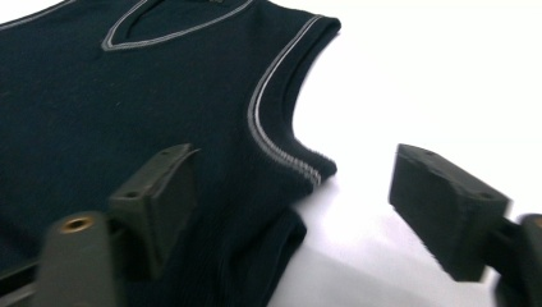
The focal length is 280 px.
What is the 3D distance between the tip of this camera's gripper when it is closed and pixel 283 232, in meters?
0.031

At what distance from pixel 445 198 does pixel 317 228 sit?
73mm

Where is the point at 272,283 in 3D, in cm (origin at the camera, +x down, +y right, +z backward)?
(4.9, 0.1, -10.5)

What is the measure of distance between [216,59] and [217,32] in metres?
0.056

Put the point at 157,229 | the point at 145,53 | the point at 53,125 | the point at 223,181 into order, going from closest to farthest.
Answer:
the point at 157,229, the point at 223,181, the point at 53,125, the point at 145,53

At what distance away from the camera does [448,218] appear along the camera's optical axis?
2.84 inches

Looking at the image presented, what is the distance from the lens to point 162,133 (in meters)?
0.185

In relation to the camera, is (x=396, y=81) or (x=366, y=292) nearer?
(x=366, y=292)

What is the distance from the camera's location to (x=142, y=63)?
248 mm

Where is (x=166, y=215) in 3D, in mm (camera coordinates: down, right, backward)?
(17, -29, -77)

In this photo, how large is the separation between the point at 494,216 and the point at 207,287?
0.094m

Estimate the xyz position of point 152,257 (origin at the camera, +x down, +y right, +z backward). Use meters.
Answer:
(0.026, -0.029, -0.069)

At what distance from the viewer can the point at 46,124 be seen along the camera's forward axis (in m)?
0.203

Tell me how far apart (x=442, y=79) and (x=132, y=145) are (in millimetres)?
231

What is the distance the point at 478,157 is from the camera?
15.9 cm

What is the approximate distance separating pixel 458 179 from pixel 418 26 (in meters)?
0.262

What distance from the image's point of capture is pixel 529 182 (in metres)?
0.147

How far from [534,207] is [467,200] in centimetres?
11.3

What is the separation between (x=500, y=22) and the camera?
270 millimetres

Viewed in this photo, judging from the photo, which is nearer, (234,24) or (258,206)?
(258,206)

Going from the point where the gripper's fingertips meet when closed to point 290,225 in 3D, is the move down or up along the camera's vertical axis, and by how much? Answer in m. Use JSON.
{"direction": "down", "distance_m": 0.026}

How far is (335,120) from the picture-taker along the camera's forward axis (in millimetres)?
188

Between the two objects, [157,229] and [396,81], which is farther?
[396,81]

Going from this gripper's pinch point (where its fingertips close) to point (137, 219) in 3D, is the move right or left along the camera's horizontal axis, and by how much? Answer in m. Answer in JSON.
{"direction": "left", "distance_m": 0.042}

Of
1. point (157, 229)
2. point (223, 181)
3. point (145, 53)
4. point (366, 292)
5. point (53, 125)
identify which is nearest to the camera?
point (157, 229)

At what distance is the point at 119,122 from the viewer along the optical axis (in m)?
0.199

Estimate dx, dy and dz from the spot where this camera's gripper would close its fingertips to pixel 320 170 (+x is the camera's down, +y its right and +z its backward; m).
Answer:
(0.003, 0.018, -0.039)
